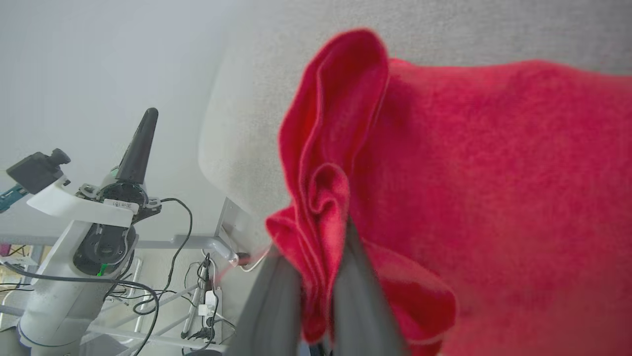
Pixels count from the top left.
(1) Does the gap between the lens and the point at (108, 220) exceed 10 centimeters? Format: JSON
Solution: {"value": true}
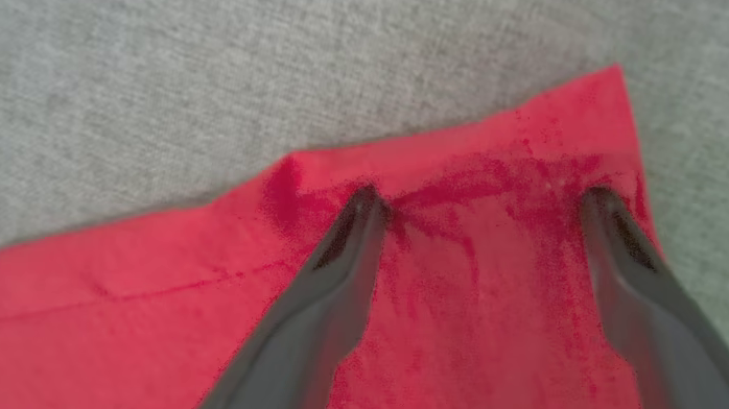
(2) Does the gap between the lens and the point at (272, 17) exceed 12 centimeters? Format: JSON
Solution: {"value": false}
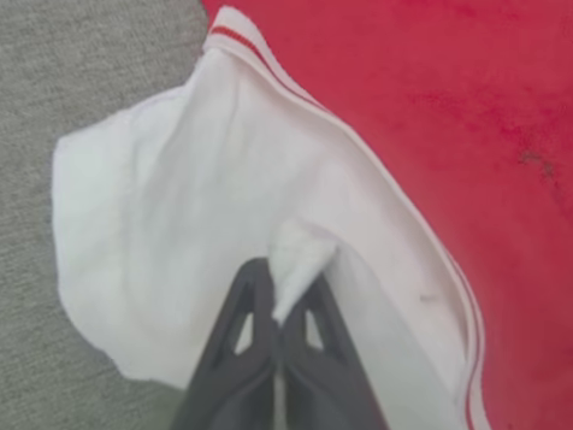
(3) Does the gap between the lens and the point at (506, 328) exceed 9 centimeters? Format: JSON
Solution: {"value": true}
